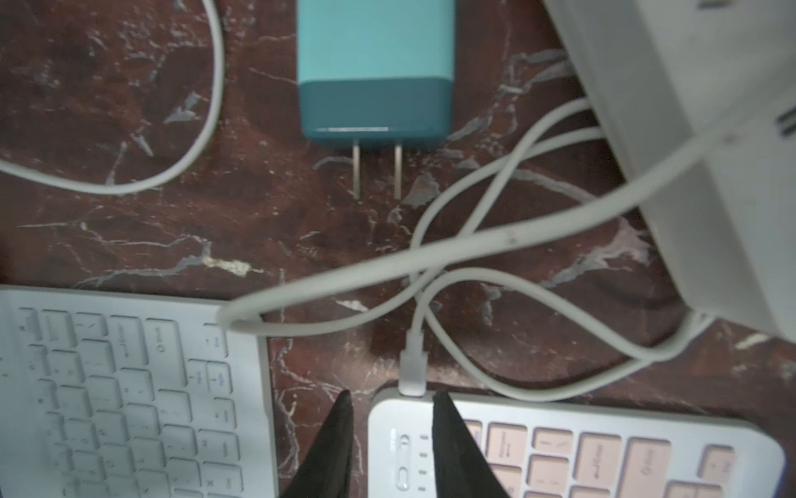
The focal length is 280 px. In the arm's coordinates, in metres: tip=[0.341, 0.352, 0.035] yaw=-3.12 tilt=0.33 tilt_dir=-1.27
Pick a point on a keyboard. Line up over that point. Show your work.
Keyboard: pixel (137, 412)
Where the gripper would land: (396, 375)
Offset right in the picture ≈ -0.119 m
Offset up in the picture ≈ -0.025 m
Picture right, in the arm's axes = (cos(yaw), sin(yaw)) = (cos(-3.12), sin(-3.12)) = (-1.000, -0.022)
Picture up, in the arm's axes = (-sin(yaw), cos(yaw)) = (0.022, -1.000)
Move = offset right × picture right + offset up × picture up = -0.119 × (-1.000, -0.022) + (-0.025) × (0.022, -1.000) = (0.118, 0.028) m
New position = tip + move = (0.341, 0.352) + (0.118, 0.028) = (0.459, 0.380) m
Length of the move = √(0.118² + 0.028²) = 0.121 m
Lined up before the move (within 0.02 m)? 0.121 ≥ 0.02, so no
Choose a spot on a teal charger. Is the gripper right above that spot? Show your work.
Teal charger: pixel (374, 47)
Where the gripper would land: (396, 375)
Offset right in the picture ≈ -0.004 m
Offset up in the picture ≈ 0.099 m
Picture right, in the arm's axes = (cos(yaw), sin(yaw)) = (cos(-3.12), sin(-3.12)) = (-1.000, -0.022)
Picture up, in the arm's axes = (-sin(yaw), cos(yaw)) = (0.022, -1.000)
Move = offset right × picture right + offset up × picture up = -0.004 × (-1.000, -0.022) + 0.099 × (0.022, -1.000) = (0.006, -0.099) m
New position = tip + move = (0.341, 0.352) + (0.006, -0.099) = (0.347, 0.253) m
Length of the move = √(0.006² + (-0.099)²) = 0.099 m
Lined up (within 0.02 m)? 0.099 ≥ 0.02, so no
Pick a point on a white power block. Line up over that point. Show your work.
White power block: pixel (670, 59)
Where the gripper would land: (396, 375)
Offset right in the picture ≈ 0.063 m
Offset up in the picture ≈ 0.094 m
Picture right, in the arm's axes = (cos(yaw), sin(yaw)) = (cos(-3.12), sin(-3.12)) = (-1.000, -0.022)
Picture up, in the arm's axes = (-sin(yaw), cos(yaw)) = (0.022, -1.000)
Move = offset right × picture right + offset up × picture up = 0.063 × (-1.000, -0.022) + 0.094 × (0.022, -1.000) = (-0.061, -0.095) m
New position = tip + move = (0.341, 0.352) + (-0.061, -0.095) = (0.280, 0.257) m
Length of the move = √((-0.061)² + (-0.095)²) = 0.113 m
Lined up before the move (within 0.02 m)? 0.113 ≥ 0.02, so no
